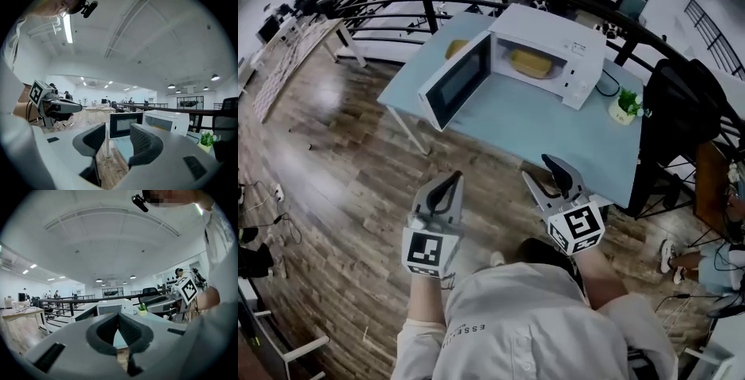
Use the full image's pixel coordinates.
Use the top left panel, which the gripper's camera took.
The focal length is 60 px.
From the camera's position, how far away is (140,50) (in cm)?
216.2

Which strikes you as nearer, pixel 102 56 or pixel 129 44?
pixel 129 44

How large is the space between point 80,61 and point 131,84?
118.03 inches

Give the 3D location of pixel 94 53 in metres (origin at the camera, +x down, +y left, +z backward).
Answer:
(-2.098, 1.166, -2.297)

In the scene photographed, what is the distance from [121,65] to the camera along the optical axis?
295.7 centimetres

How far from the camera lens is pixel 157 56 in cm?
227.9

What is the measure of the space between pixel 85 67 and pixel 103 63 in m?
0.877

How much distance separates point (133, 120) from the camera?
1.716 ft

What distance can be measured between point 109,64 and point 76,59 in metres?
1.659

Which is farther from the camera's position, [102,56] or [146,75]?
[146,75]

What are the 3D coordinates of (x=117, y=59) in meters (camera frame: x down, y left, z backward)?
(-2.003, 0.040, -2.837)

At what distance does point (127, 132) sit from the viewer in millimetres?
500

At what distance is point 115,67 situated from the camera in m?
2.834

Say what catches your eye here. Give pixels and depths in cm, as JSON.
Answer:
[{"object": "yellow container", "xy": [163, 127], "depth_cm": 47.6}]

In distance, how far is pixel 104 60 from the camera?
101.66 inches

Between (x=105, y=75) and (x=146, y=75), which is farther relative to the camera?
(x=146, y=75)

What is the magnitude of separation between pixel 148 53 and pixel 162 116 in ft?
10.438

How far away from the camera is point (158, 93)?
5153 millimetres
